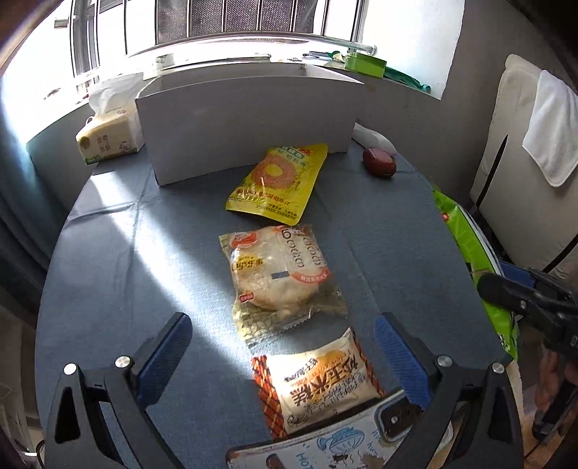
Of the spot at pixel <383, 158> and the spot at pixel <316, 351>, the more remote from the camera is the spot at pixel <383, 158>.
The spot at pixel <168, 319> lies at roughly 15.0 centimeters from the camera.
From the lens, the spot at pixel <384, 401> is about 11.5 centimeters away.
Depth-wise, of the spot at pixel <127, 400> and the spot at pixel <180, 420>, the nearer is the spot at pixel <127, 400>.
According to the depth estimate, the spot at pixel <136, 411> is 4.0 centimeters from the camera.
